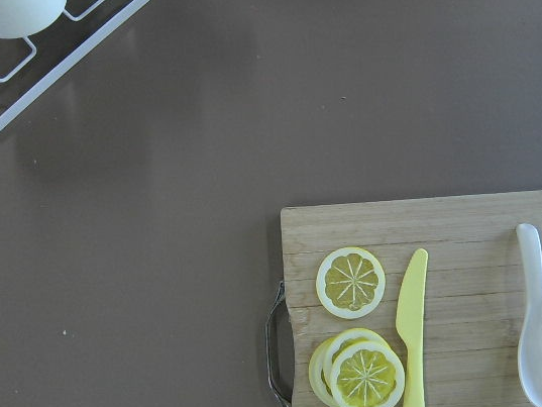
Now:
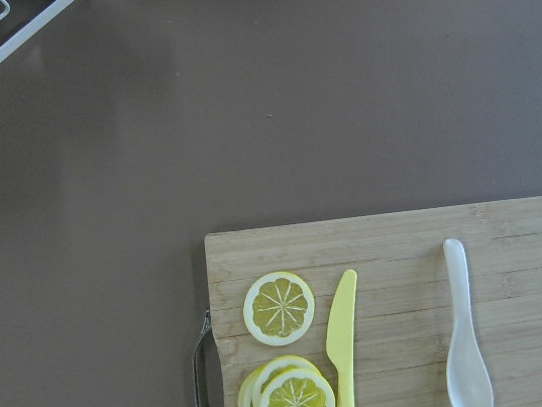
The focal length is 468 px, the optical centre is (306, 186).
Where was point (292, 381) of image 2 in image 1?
[362, 352]
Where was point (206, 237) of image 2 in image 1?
[282, 211]
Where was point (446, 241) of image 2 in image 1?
[520, 226]
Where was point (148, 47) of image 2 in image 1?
[232, 31]
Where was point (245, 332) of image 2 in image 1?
[317, 303]
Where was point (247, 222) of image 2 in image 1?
[321, 199]
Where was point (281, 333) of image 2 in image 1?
[351, 307]
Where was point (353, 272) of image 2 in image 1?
[424, 251]
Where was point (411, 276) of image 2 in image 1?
[483, 259]
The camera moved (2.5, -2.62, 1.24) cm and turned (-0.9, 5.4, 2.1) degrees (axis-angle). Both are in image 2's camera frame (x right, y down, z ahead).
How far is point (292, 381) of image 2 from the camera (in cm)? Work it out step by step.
Match in image 1: (362, 352)
Lens distortion: small
Corrected for the turn = (362, 352) rotated by (0.9, -5.4, -2.1) degrees = (323, 341)
Shift in y = 341 - 381 = -40 px
Pixels from centre = 341 - 186 = 155 px
Depth = (focal length * move down - pixels from centre * move ahead) / shift = (468 * (-2.62) - 155 * 1.24) / (-40) = (-1226.16 - 192.2) / (-40) = -1418.36 / (-40) = 35.5 cm
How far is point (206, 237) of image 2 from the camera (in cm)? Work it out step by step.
Match in image 1: (282, 211)
Lens distortion: small
Corrected for the turn = (282, 211) rotated by (0.9, -5.4, -2.1) degrees = (238, 206)
Shift in x = 238 - 206 = 32 px
Pixels from centre = 238 - 306 = -68 px
Depth = (focal length * move right - pixels from centre * move ahead) / shift = (468 * 2.5 - (-68) * 1.24) / 32 = (1170 - (-84.32)) / 32 = 1254.32 / 32 = 39.2 cm
